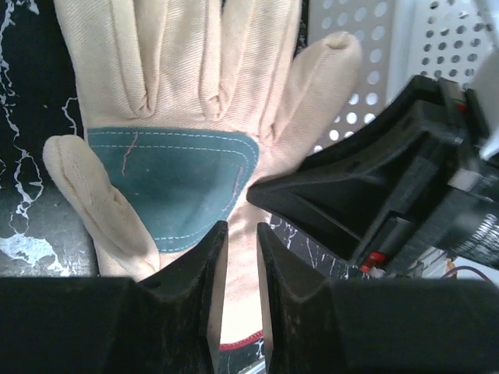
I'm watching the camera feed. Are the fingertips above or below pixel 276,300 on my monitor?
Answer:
above
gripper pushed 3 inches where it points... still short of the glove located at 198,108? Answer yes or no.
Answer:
no
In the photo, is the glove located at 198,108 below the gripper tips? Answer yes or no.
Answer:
no
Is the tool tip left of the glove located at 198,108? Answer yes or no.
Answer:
no
